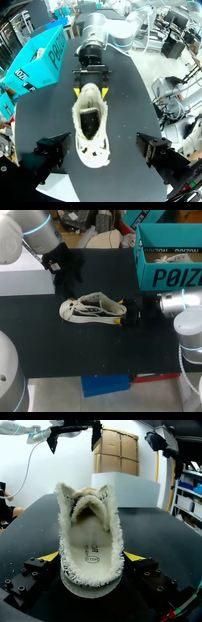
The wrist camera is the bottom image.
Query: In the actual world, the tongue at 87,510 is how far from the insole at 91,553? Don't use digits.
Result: seven centimetres
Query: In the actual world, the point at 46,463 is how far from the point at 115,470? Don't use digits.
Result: one hundred twelve centimetres
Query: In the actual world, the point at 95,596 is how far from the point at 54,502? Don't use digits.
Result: forty-two centimetres
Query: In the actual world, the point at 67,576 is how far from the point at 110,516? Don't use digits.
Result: eight centimetres
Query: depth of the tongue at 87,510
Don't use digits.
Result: fourteen centimetres
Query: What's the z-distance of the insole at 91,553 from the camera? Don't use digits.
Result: eleven centimetres
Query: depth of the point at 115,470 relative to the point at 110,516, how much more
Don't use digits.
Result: one hundred twenty-two centimetres
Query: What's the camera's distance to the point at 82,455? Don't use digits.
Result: one hundred nineteen centimetres
